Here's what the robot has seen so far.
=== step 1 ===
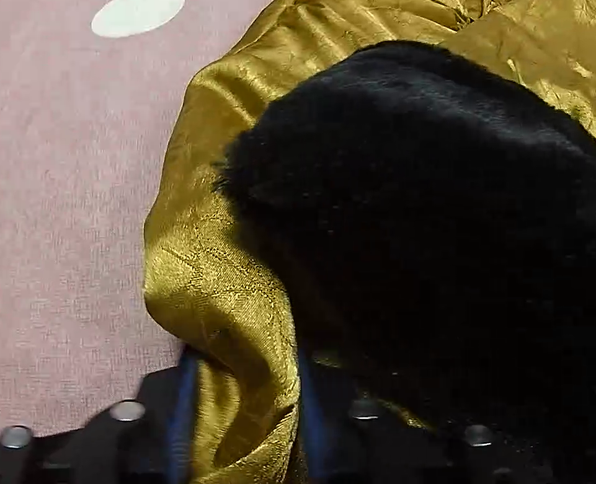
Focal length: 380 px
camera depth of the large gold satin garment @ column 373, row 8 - 18 cm
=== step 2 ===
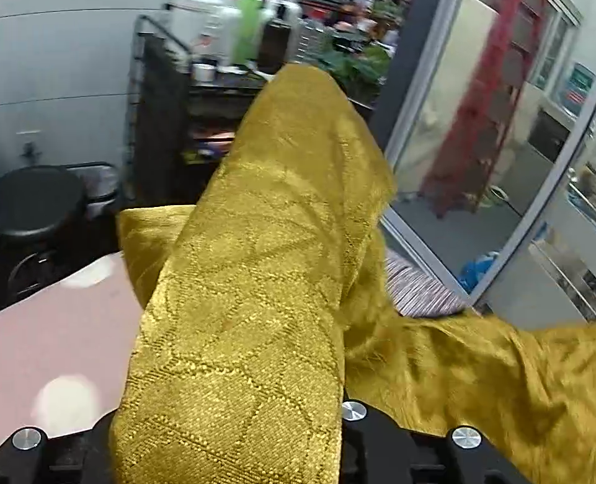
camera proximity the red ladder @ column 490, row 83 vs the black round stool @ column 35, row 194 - the black round stool
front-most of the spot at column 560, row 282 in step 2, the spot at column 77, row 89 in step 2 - the spot at column 77, row 89 in step 2
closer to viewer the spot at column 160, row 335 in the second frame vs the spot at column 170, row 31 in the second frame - the spot at column 160, row 335 in the second frame
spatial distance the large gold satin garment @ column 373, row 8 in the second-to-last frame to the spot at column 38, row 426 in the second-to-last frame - 27 cm
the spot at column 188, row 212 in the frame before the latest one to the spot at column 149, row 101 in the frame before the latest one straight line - 12 cm
